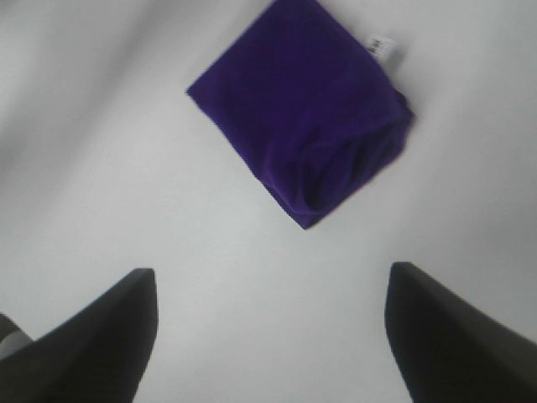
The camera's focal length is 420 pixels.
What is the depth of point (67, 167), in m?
0.406
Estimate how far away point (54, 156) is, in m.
0.409
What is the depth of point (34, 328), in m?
0.408
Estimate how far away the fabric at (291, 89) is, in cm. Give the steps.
Actual size ≈ 16.1 cm
Edges: (243, 33), (367, 180)
Apparent size = √((367 − 243)² + (180 − 33)²) = 192 px
Distance from the camera = focal length × actual size / apparent size = 420 × 16.1 / 192 = 35.2 cm
